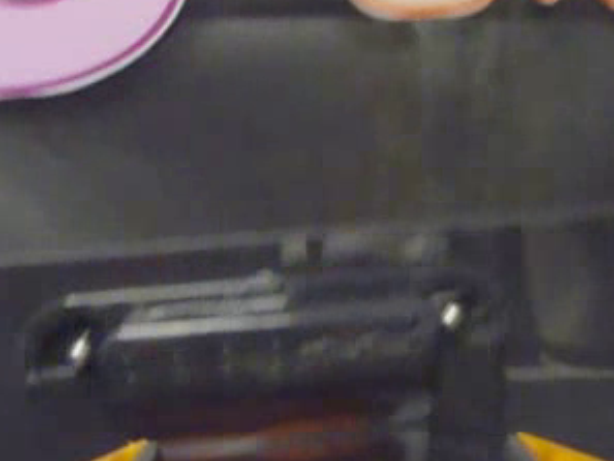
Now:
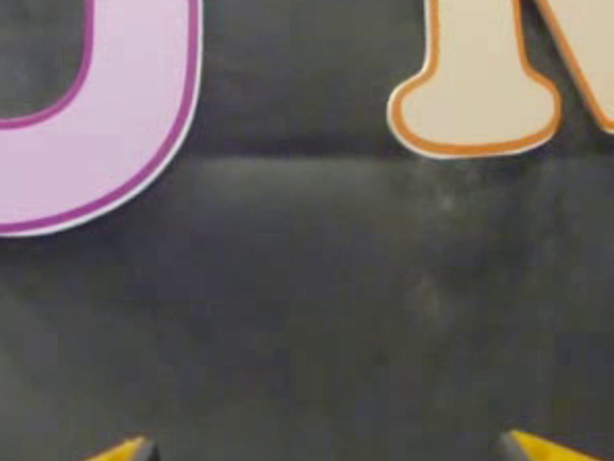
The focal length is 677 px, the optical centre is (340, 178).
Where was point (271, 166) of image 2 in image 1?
[255, 25]
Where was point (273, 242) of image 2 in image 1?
[262, 67]
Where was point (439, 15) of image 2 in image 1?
out of view
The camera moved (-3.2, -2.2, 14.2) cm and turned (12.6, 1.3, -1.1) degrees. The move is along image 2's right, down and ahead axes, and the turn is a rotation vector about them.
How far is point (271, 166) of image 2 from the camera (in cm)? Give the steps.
Same point in image 1: (255, 25)
Lens distortion: too large to triangulate
Depth ≈ 32.0 cm
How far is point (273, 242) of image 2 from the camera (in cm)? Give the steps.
Same point in image 1: (262, 67)
Lens distortion: too large to triangulate
Depth ≈ 31.8 cm
